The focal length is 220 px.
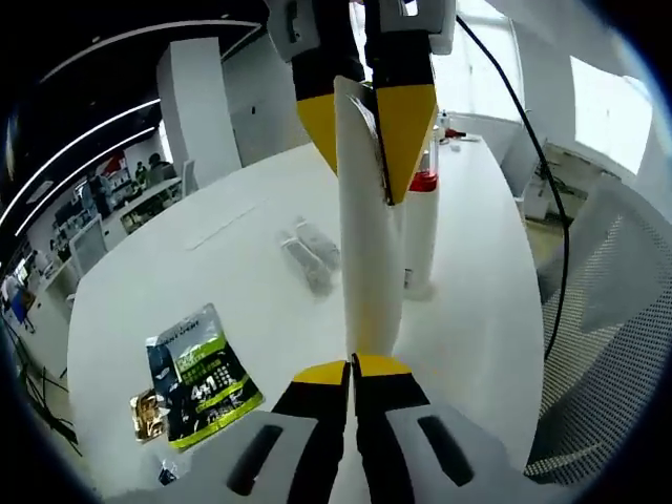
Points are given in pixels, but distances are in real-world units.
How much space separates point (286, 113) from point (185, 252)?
3121 mm

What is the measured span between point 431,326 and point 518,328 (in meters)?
0.098

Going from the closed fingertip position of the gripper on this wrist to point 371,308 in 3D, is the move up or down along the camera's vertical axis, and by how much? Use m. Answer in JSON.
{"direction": "up", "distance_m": 0.023}

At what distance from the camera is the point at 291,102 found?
257.9 cm

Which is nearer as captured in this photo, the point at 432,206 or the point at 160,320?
the point at 432,206

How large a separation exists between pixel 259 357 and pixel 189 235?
0.417m

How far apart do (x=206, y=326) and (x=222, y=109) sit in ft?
10.646

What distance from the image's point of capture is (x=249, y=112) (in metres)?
2.971

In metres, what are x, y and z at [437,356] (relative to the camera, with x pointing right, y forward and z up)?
(0.084, 0.166, -0.091)

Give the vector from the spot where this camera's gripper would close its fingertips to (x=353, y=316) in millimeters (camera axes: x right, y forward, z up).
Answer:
(9, -16, 18)

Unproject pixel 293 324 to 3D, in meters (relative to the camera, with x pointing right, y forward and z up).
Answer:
(-0.049, 0.218, -0.075)

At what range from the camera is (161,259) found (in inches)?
14.90

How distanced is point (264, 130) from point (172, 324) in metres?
3.639

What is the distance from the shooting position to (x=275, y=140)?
3.064 m

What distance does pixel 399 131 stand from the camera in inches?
2.68

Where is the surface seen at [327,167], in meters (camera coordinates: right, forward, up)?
(-0.048, 0.727, 0.291)

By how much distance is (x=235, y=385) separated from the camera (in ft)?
0.527

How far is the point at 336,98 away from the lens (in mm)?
63

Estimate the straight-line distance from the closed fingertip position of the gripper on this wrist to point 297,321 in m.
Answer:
0.108

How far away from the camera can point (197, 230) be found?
46.5 cm

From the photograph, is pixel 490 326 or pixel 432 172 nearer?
pixel 432 172

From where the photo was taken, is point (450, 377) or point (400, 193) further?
point (450, 377)

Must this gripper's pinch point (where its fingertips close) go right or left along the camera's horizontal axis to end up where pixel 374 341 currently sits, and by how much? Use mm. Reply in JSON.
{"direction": "right", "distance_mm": 21}

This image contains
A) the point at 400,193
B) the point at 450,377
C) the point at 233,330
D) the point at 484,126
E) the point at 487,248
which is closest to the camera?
the point at 400,193

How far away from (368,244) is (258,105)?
12.565 feet

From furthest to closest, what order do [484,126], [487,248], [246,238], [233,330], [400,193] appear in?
[484,126]
[246,238]
[487,248]
[233,330]
[400,193]

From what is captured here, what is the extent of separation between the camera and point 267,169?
34.39 inches
